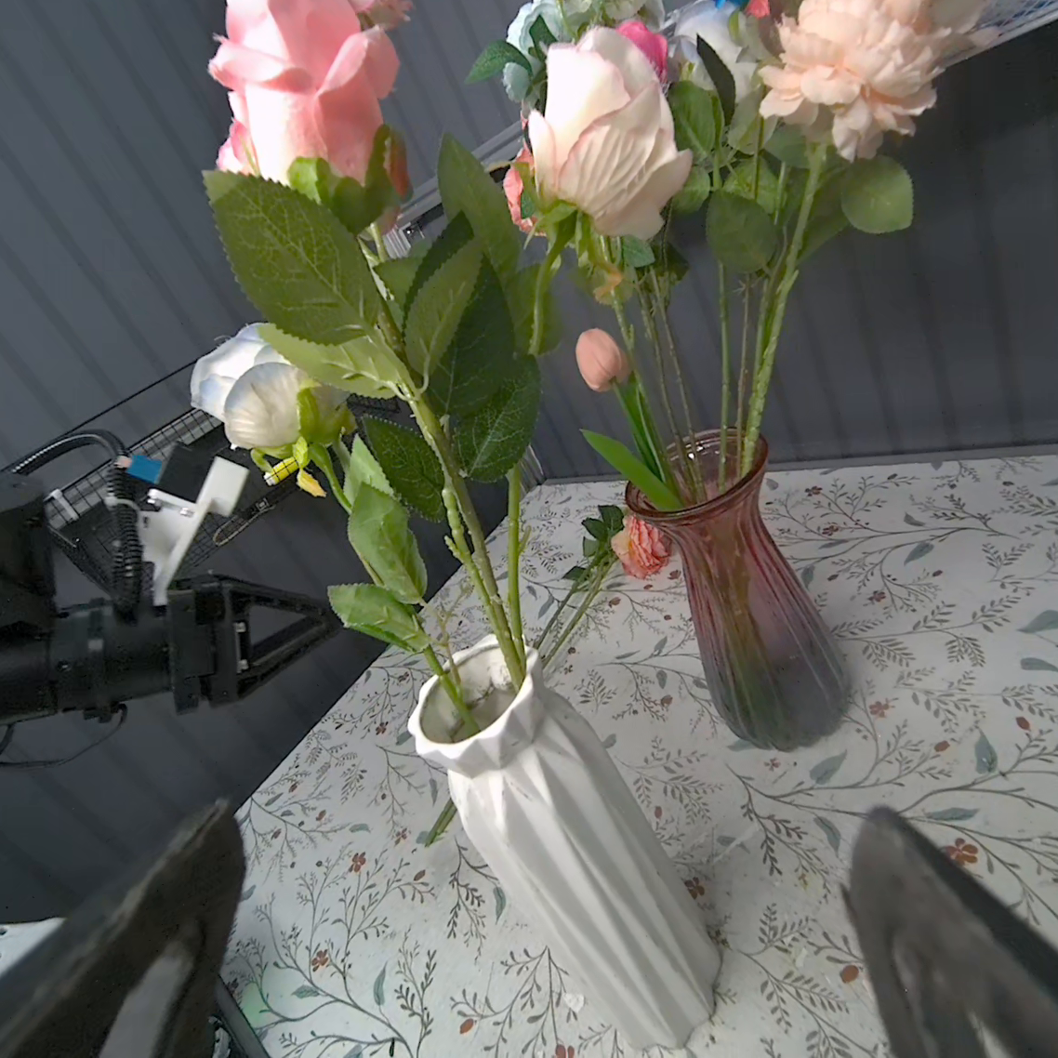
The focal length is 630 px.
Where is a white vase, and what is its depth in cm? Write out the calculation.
Position in the image: (544, 800)
Edges: (504, 888), (639, 806)
Size in pixels = √((639 − 504)² + (888 − 806)²) = 158 px
True size ≈ 7.6 cm
Depth = focal length × true size ÷ size in pixels = 630 × 7.6 ÷ 158 = 30.3 cm
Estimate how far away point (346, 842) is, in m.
0.611
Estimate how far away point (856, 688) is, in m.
0.484
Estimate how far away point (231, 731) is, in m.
0.797
